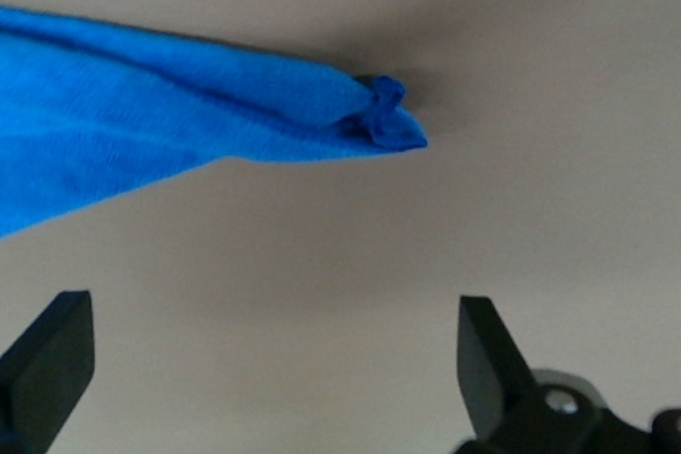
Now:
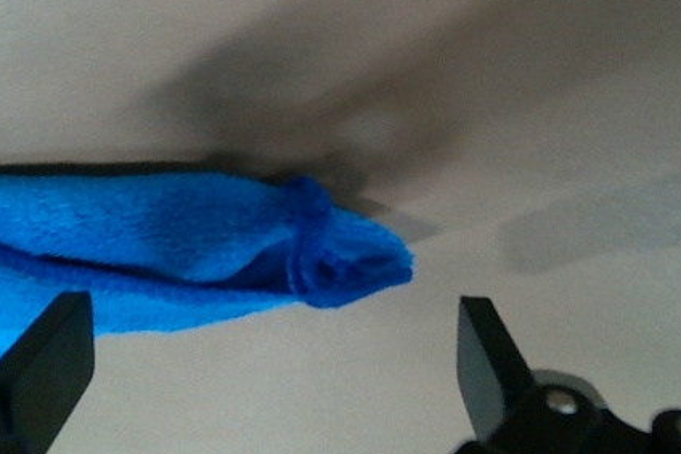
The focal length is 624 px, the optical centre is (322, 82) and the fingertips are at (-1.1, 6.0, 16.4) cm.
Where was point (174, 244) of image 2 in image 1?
[301, 98]
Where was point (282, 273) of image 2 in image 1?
[365, 130]
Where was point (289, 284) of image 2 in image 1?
[372, 137]
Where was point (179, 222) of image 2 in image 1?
[309, 85]
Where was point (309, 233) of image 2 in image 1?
[389, 105]
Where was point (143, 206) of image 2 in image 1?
[289, 71]
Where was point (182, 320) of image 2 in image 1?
[280, 151]
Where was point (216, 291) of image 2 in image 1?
[316, 133]
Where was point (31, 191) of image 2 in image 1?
[206, 47]
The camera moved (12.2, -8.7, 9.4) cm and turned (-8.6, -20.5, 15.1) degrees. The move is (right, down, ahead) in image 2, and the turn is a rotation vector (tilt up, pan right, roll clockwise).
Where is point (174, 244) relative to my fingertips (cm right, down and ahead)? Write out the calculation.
In image 1: (301, 98)
Lens distortion: small
Corrected for the turn = (301, 98) rotated by (8.6, 20.5, -15.1) degrees = (522, -23)
Disparity in x = 522 − 174 = 348 px
Pixels from centre = 522 − 322 = 200 px
Depth = (focal length × move right − pixels from centre × move ahead) / disparity = (624 × 12.2 − 200 × 9.4) / 348 = (7612.8 − 1880) / 348 = 5732.8 / 348 = 16.5 cm
Right of the camera = (x − centre x) × depth / focal length = (174 − 322) × 16.5 / 624 = -3.9 cm
Down from the camera = (y − centre y) × depth / focal length = (244 − 82) × 16.5 / 624 = 4.3 cm
Offset = (right, down, depth) − fingertips = (-3.9, 4.3, 16.5) − (-1.1, 6.0, 16.4) = (-2.8, -1.7, 0.1) cm
If I closed now, would that point be between the fingertips? maybe
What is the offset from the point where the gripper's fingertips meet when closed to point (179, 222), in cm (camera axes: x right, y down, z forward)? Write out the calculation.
In image 1: (309, 85)
Lens distortion: small
Corrected for the turn = (309, 85) rotated by (8.6, 20.5, -15.1) degrees = (528, -39)
Disparity in x = 528 − 179 = 349 px
Pixels from centre = 528 − 322 = 206 px
Depth = (focal length × move right − pixels from centre × move ahead) / disparity = (624 × 12.2 − 206 × 9.4) / 349 = (7612.8 − 1936.4) / 349 = 5676.4 / 349 = 16.3 cm
Right of the camera = (x − centre x) × depth / focal length = (179 − 322) × 16.3 / 624 = -3.7 cm
Down from the camera = (y − centre y) × depth / focal length = (222 − 82) × 16.3 / 624 = 3.7 cm
Offset = (right, down, depth) − fingertips = (-3.7, 3.7, 16.3) − (-1.1, 6.0, 16.4) = (-2.6, -2.3, -0.1) cm
If I closed now, would that point be between the fingertips? no
